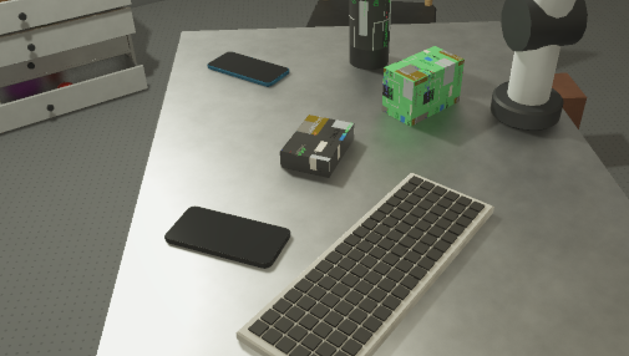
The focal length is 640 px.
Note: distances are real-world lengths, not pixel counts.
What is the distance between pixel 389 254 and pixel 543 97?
0.425m

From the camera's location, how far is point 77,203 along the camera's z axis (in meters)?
2.168

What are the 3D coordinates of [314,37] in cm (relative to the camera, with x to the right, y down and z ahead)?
(0.0, -28.8, 130.9)

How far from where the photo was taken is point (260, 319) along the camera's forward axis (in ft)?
2.299

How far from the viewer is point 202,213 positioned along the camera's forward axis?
856mm

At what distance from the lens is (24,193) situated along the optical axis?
2218 mm

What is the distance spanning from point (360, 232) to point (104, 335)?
31.8 centimetres

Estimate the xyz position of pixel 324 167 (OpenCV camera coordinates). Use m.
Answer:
(0.015, -0.015, 0.915)

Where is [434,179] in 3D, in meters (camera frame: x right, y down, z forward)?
(0.173, 0.003, 0.915)

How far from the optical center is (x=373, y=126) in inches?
40.71

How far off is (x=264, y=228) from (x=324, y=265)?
0.110 meters

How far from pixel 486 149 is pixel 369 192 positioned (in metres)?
0.213

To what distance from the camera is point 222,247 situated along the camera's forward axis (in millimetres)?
803

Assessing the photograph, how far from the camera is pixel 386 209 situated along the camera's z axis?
33.00 inches

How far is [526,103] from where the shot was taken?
1.010 meters

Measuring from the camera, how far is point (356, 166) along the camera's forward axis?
3.106 feet
